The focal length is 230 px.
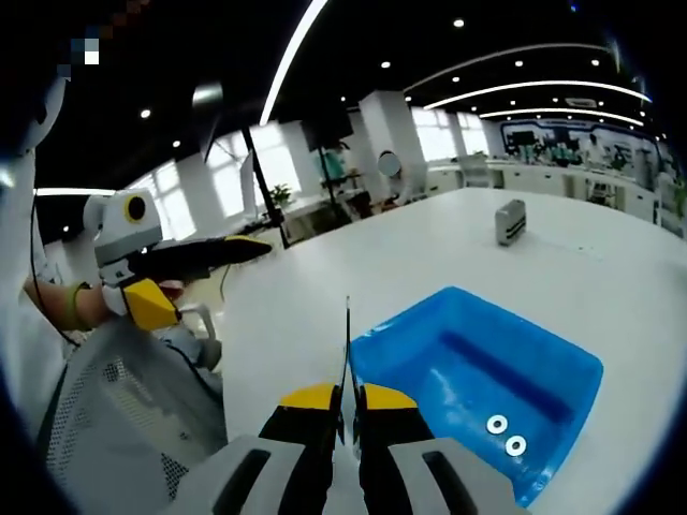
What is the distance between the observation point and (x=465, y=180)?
99.20 inches

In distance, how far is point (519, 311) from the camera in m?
0.204

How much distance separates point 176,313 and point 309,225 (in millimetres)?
2912

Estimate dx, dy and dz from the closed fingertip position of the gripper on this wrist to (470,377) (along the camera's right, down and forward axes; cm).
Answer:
(10.2, 2.5, 3.3)

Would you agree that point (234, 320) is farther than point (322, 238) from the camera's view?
No

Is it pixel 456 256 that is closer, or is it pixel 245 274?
pixel 456 256

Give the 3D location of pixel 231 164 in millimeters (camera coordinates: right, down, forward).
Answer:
(-2063, -1984, 3331)

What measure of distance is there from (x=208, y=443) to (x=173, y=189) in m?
4.423

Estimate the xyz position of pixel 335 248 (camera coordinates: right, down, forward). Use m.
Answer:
(-0.029, -0.070, 0.583)

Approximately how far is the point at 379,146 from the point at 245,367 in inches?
167.44

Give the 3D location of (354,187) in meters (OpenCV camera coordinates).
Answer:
(0.076, -0.816, 1.986)

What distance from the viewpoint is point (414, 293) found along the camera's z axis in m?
0.303

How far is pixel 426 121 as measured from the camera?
4311mm

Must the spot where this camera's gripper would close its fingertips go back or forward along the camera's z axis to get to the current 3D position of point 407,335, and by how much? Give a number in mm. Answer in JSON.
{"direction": "forward", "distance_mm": 63}

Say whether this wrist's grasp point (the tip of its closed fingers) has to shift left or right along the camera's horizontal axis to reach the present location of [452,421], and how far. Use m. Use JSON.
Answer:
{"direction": "right", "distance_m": 0.075}

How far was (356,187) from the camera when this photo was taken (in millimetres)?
2025

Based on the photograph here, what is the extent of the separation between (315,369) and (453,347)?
0.143 meters

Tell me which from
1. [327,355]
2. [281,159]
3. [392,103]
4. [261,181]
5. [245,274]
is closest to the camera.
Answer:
[327,355]

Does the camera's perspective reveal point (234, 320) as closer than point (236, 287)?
Yes

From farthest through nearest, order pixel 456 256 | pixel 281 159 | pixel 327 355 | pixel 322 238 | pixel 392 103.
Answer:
pixel 281 159
pixel 392 103
pixel 322 238
pixel 456 256
pixel 327 355

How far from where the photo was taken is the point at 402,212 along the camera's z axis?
0.759m

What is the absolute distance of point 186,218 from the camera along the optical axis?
3210 mm

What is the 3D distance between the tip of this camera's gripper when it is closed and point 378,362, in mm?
60

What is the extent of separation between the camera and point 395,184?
7.238ft

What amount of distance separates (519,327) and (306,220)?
2.938 m

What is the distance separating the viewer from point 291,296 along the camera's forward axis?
0.394 meters

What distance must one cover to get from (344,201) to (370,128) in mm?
2480
